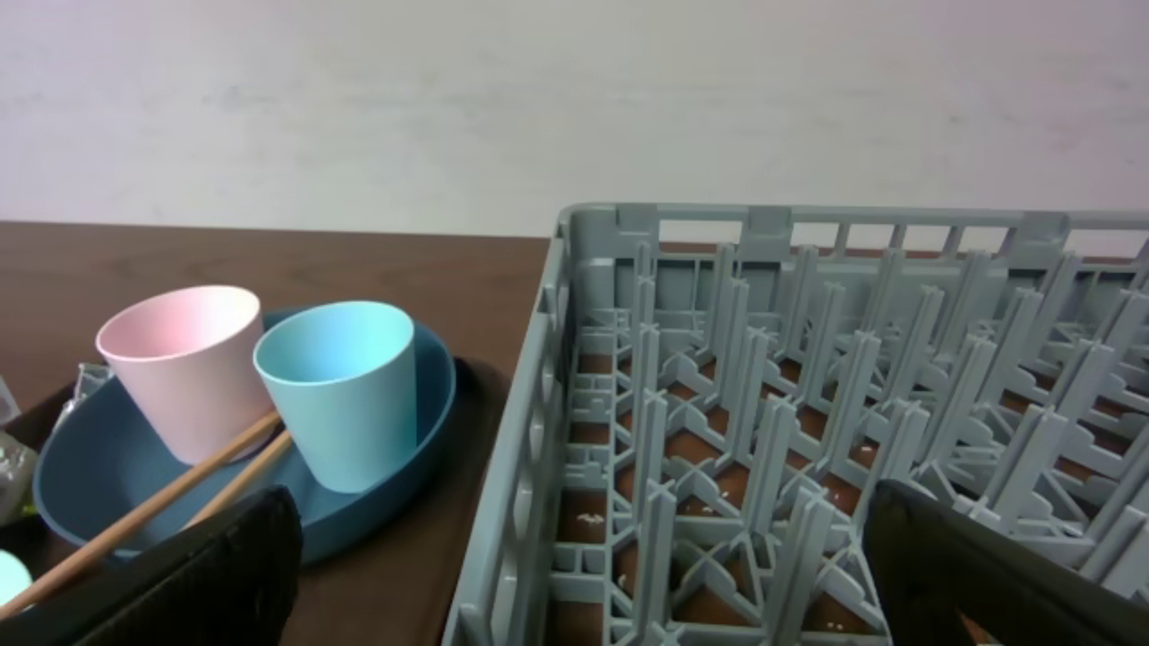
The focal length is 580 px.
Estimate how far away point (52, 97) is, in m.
0.60
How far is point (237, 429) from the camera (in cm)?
31.5
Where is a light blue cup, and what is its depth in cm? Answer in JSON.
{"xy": [333, 356], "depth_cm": 31.6}
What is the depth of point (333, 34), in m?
0.54
